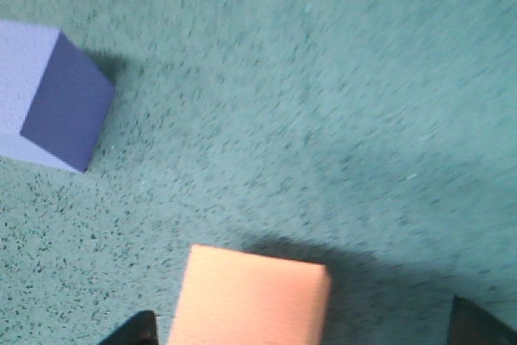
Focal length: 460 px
With x increasing rightward in the image, would sorting the list [the orange cube located at [247, 326], the purple cube located at [57, 97]] by descending x leave it unchanged?
yes

After rotating the image 360 degrees, does the orange cube located at [247, 326] appear to the left of the purple cube located at [57, 97]?
no

In a NumPy image array indexed as img[row, col] with row 0 at the top, is the row index of the orange cube located at [247, 326] larger than that of the purple cube located at [57, 97]?
yes

